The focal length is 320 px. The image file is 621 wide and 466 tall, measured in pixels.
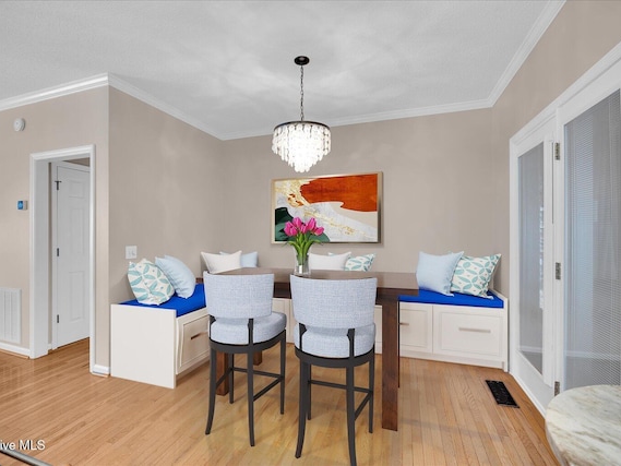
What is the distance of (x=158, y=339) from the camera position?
2630mm

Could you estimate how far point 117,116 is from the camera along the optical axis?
2.86 meters

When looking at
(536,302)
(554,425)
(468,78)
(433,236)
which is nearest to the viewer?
(554,425)

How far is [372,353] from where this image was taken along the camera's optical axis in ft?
6.52

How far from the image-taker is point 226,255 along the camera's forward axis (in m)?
4.05

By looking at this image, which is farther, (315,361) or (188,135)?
(188,135)

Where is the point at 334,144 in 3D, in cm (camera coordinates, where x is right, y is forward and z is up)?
(30, 411, 114)

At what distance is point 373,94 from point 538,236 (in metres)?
2.00

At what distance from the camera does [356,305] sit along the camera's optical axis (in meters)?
1.76

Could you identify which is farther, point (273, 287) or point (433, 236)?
point (433, 236)

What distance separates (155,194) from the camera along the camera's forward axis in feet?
10.9

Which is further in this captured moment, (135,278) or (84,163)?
(84,163)

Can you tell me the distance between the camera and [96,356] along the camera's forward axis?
282cm

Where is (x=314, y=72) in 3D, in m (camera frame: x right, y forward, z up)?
(0.03, 2.84, 1.43)

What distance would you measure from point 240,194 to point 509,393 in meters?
3.72

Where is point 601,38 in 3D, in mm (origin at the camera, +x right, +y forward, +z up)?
(1413, 1618, 946)

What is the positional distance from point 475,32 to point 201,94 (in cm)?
248

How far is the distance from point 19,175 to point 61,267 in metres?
1.06

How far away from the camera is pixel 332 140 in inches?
162

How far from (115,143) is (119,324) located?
5.37 ft

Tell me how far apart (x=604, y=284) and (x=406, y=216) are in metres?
2.27

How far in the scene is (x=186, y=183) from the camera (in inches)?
150

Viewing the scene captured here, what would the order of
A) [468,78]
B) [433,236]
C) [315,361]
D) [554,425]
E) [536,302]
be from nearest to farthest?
[554,425]
[315,361]
[536,302]
[468,78]
[433,236]
